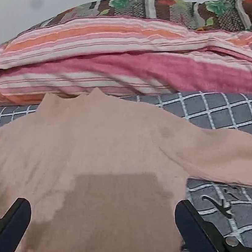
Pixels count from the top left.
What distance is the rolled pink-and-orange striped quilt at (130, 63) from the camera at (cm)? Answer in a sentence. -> The z-distance from the camera to the rolled pink-and-orange striped quilt at (130, 63) is 36.9 cm.
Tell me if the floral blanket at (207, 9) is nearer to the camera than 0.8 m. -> yes
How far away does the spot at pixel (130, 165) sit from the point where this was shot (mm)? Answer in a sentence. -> Looking through the camera, the spot at pixel (130, 165) is about 248 mm away.
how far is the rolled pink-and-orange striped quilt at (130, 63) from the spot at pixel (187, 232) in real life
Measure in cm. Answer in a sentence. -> A straight line from the spot at pixel (187, 232) to the rolled pink-and-orange striped quilt at (130, 63) would be 33.7 cm long.
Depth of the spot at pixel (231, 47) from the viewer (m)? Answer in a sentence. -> The spot at pixel (231, 47) appears at a camera distance of 0.340 m.
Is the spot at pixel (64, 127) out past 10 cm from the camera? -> yes
